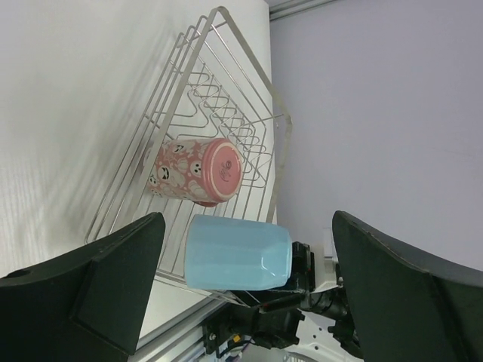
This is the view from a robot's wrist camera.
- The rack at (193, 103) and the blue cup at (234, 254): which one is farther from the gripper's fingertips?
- the rack
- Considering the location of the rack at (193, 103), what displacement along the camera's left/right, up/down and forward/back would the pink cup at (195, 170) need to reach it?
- left by 1.4 inches, then up by 5.1 inches, then forward by 7.2 inches
